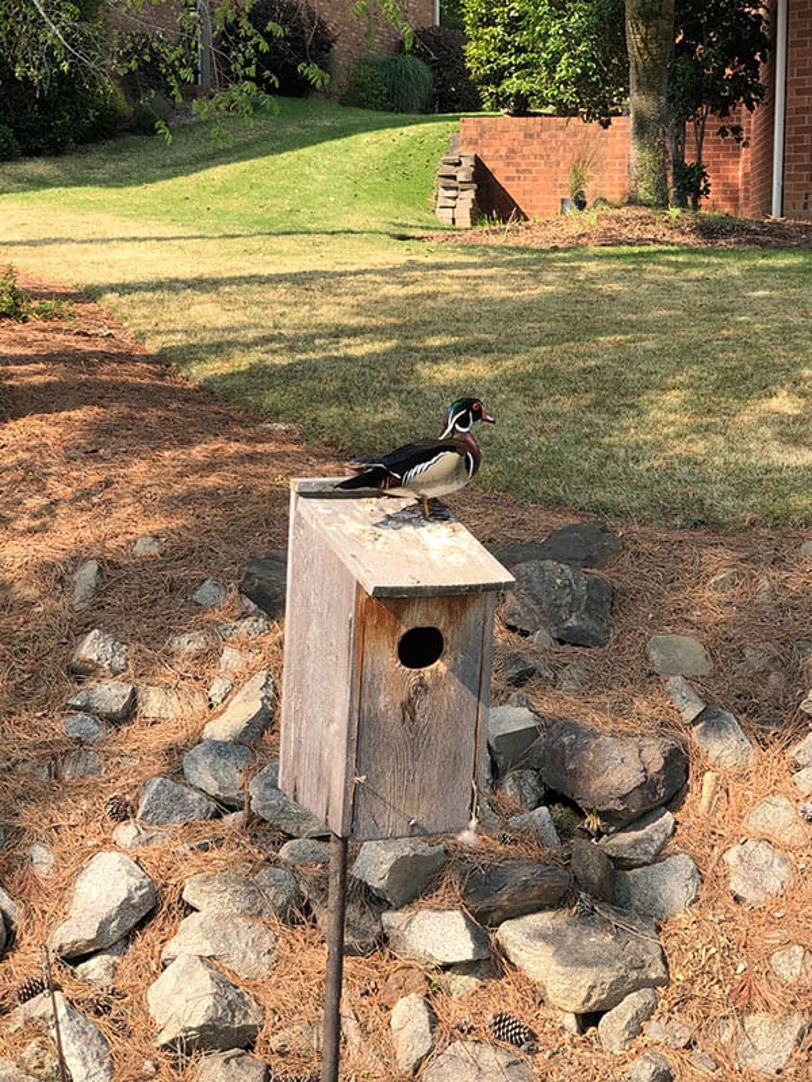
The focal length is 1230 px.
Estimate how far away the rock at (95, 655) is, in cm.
458.6
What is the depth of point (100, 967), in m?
3.625
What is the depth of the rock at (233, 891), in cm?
374.2
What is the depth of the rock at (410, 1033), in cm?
345.3
